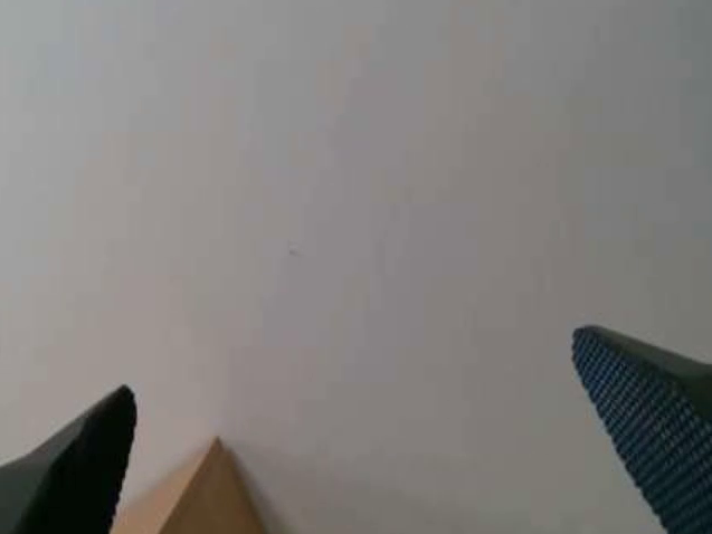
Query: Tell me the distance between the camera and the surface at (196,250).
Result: 688 mm, roughly.
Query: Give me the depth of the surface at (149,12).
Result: 677 mm.
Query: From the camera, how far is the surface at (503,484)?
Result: Close to 707 mm.
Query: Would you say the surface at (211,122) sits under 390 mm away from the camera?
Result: no
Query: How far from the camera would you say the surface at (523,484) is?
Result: It's roughly 708 mm from the lens.
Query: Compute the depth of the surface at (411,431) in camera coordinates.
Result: Depth: 701 mm.
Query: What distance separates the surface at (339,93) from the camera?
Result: 686 mm.
